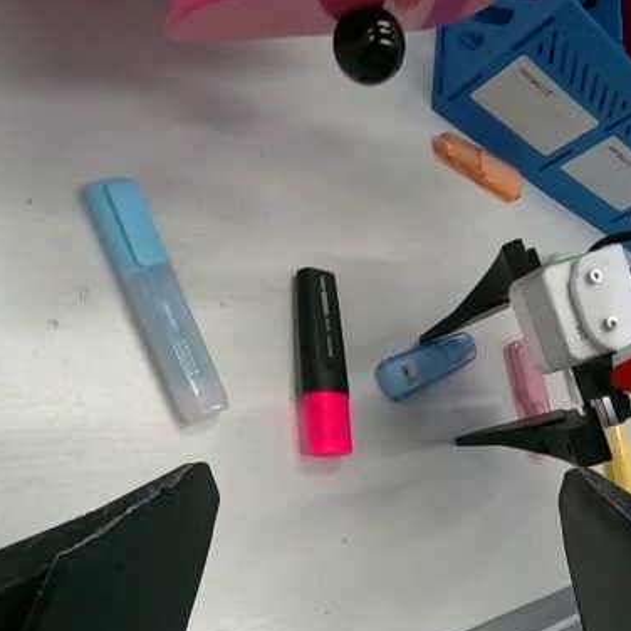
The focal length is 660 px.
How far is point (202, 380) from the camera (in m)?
0.308
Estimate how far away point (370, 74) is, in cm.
27.4
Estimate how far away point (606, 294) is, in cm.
26.0
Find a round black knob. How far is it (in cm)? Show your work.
Position in the image: (366, 39)
Endpoints: (334, 46), (403, 46)
Span in the image = 403 − 334 = 69 px
Physical span ≈ 2.9 cm
Distance = focal length × physical span ÷ span in the image = 660 × 2.9 ÷ 69 = 27.7 cm
